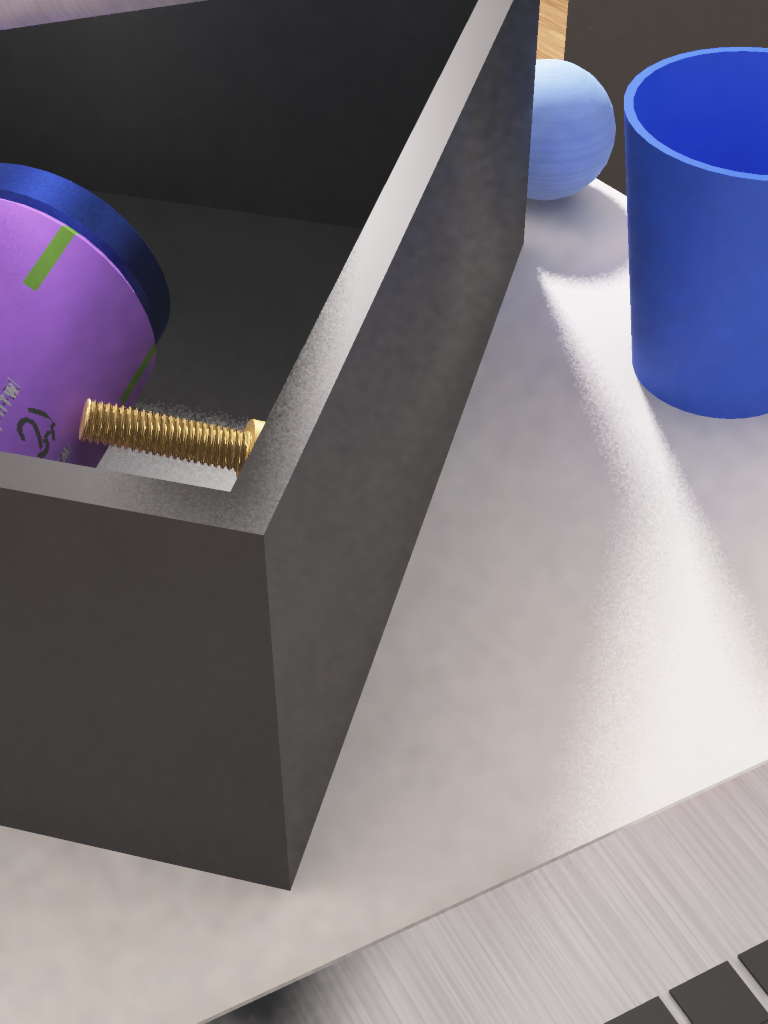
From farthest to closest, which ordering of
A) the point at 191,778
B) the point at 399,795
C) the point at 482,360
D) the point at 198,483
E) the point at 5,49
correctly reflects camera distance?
1. the point at 5,49
2. the point at 482,360
3. the point at 198,483
4. the point at 399,795
5. the point at 191,778

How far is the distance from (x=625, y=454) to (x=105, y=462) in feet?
0.548

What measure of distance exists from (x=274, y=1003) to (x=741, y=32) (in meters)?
0.824

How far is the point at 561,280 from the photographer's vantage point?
579 mm

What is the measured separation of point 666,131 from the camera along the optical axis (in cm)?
51.1

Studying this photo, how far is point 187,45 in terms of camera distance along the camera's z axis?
56.7 centimetres

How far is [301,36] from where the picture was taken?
0.553 m

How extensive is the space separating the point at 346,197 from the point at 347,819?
0.907 ft

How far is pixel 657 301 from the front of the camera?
1.635ft

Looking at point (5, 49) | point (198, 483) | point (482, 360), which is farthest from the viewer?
point (5, 49)

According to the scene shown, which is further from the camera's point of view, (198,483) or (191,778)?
(198,483)

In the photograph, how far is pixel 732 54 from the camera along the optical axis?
50.4cm

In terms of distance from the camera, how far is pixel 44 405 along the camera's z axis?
1.348 feet

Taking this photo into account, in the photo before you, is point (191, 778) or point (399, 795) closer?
point (191, 778)

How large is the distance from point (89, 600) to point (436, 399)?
0.167 meters

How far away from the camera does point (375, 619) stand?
0.432m

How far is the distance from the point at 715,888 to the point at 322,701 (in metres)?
0.104

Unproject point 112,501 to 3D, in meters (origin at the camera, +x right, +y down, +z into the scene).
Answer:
(-0.054, -0.002, 0.310)

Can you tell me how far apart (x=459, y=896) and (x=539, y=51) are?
2182mm

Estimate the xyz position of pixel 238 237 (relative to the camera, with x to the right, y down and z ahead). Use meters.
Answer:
(-0.055, -0.105, 0.596)

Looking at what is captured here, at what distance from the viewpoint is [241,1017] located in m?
0.346

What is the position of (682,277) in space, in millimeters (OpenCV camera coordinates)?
(92, -72, 482)
